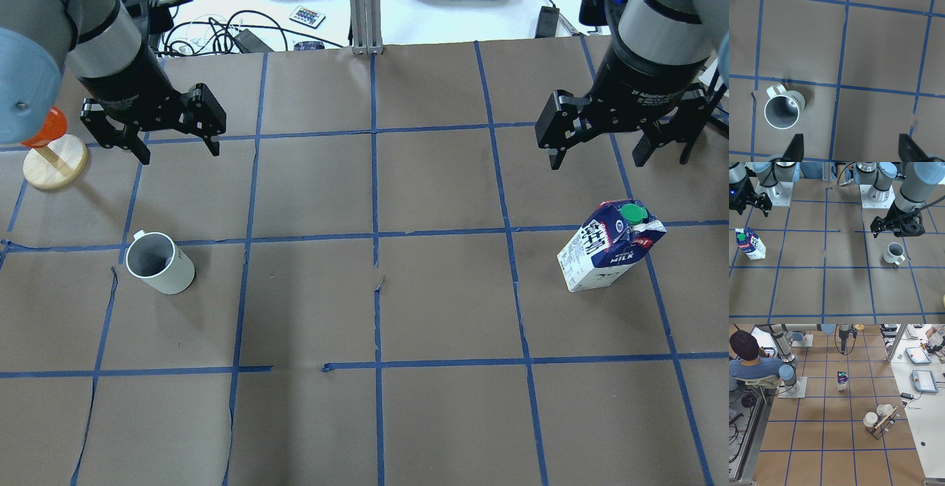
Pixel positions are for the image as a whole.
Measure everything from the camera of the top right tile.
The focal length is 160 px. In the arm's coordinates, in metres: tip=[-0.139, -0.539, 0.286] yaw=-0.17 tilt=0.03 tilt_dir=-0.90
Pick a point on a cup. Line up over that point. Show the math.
Cup: at (783, 110)
Spot straight below the gripper: (840, 89)
Offset right in the picture: about -0.156 m
Offset up in the picture: about -0.052 m
Picture right, in the arm's axes = (cos(yaw), sin(yaw)) = (cos(-0.17), sin(-0.17)) = (0.986, -0.169)
Picture up, in the arm's axes = (-sin(yaw), cos(yaw)) = (0.169, 0.986)
Move = offset right * picture right + offset up * picture up = -0.156 * (0.986, -0.169) + (-0.052) * (0.169, 0.986) = (-0.163, -0.025) m
Goal = tip + move = (-0.139, -0.539) + (-0.163, -0.025) = (-0.302, -0.564) m
Length of the move = sqrt((-0.163)^2 + (-0.025)^2) = 0.165 m
Already lined up (within 0.02 m)? 0.165 >= 0.02, so no
